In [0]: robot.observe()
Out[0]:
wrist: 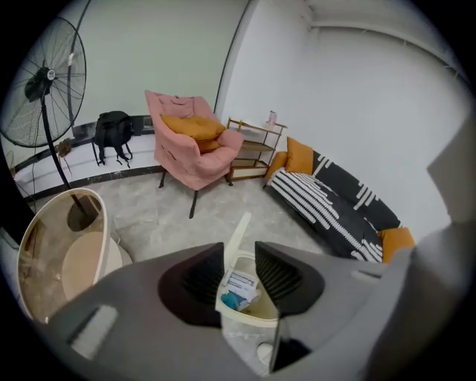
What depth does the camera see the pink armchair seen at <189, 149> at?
0.532 m

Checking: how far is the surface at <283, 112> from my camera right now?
1.419 m

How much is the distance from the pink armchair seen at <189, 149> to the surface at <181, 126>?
0.232 m

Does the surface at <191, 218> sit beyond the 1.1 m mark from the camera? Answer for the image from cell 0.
no

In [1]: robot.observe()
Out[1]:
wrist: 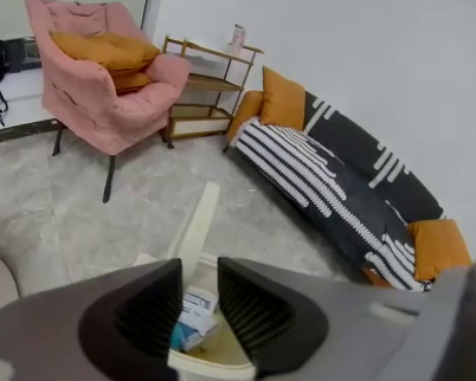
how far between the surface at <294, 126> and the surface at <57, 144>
1.604 m

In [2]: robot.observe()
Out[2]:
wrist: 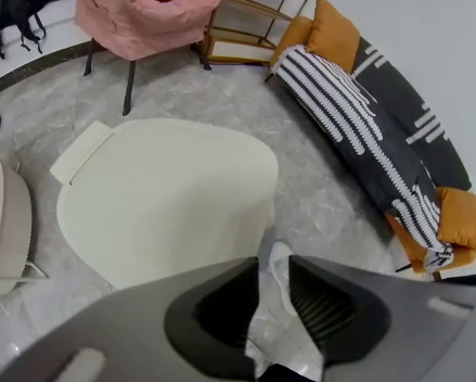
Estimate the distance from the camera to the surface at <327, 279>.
0.062 m

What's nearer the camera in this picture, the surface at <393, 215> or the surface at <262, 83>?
the surface at <393, 215>

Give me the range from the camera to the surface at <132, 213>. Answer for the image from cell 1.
0.729 m

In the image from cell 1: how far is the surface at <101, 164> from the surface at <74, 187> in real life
0.223 m

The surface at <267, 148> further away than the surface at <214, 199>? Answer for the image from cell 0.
yes

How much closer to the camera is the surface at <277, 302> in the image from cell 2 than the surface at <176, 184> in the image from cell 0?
0.544 m

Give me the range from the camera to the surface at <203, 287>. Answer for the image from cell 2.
0.067 m

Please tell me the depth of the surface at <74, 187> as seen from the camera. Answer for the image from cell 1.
0.642 m

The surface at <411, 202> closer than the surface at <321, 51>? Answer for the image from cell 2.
yes

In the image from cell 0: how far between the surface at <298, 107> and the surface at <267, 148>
0.825 m

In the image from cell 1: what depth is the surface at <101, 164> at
0.810 m

